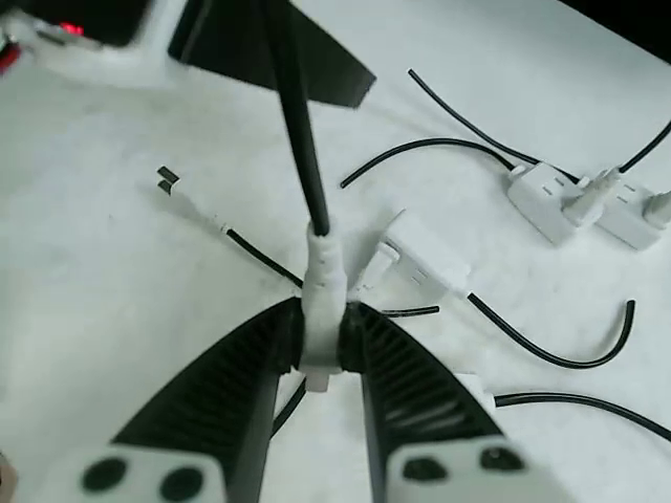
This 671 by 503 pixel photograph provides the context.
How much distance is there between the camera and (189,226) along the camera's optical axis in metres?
0.271

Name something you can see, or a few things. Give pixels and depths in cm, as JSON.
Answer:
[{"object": "plug", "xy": [320, 267], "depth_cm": 11.6}, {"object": "apparently free socket", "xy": [425, 263], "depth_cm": 24.4}]

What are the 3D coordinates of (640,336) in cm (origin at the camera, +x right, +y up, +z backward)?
(16.4, -4.7, -26.4)

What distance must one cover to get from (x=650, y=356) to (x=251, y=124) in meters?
0.275

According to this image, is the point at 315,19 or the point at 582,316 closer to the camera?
the point at 582,316

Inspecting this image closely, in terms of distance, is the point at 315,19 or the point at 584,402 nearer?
the point at 584,402

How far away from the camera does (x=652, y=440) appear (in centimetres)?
23.7

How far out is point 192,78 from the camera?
327mm

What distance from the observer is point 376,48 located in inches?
14.20

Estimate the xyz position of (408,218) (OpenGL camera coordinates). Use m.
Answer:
(0.034, 0.018, -0.253)

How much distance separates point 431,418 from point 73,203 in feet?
0.840

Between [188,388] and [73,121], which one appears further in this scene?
[73,121]

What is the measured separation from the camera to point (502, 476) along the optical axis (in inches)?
2.88

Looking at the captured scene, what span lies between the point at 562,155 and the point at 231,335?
11.37 inches

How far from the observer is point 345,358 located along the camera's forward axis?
128mm

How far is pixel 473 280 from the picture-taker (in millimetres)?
272

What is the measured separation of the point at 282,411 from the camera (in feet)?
0.738

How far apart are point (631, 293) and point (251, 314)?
0.219 m
